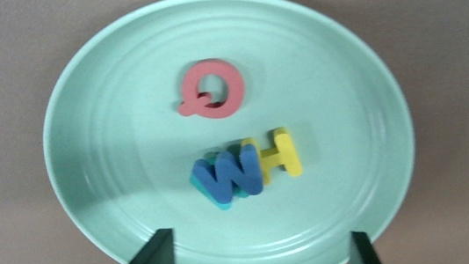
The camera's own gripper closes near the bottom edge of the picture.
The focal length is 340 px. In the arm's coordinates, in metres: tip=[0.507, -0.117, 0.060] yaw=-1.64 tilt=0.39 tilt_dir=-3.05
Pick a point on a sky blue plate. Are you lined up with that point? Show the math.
Sky blue plate: pixel (121, 150)
Where the gripper would land: (261, 194)
Error right in the picture ≈ -0.082 m
Error up in the picture ≈ 0.025 m
Picture right, in the arm's axes = (cos(yaw), sin(yaw)) = (cos(-1.64), sin(-1.64)) = (-0.069, -0.998)
Picture up, in the arm's axes = (-sin(yaw), cos(yaw)) = (0.998, -0.069)
Move = error right × picture right + error up × picture up = -0.082 × (-0.069, -0.998) + 0.025 × (0.998, -0.069) = (0.031, 0.080) m
Target = tip + move = (0.507, -0.117) + (0.031, 0.080) = (0.538, -0.037) m
Distance to move = √(0.031² + 0.080²) = 0.086 m
Lined up (within 0.02 m)? 0.086 ≥ 0.02, so no
